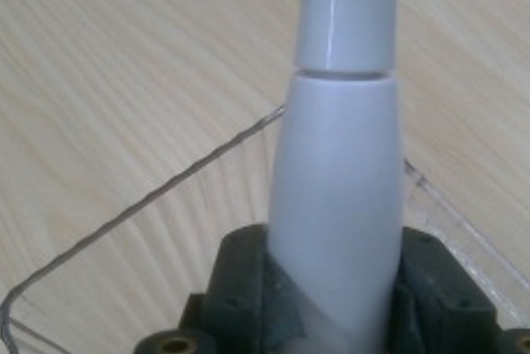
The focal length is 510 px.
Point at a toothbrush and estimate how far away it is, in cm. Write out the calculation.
Pixel: (336, 193)
Edge pixels: (269, 230), (399, 232)
Apparent span = sqrt((399 - 269)**2 + (232 - 230)**2) = 130 px
Actual span ~ 2.3 cm
Depth = focal length * actual span / apparent span = 510 * 2.3 / 130 = 9.0 cm
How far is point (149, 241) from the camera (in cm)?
23.0
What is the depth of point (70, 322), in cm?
21.3
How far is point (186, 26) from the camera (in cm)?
29.6
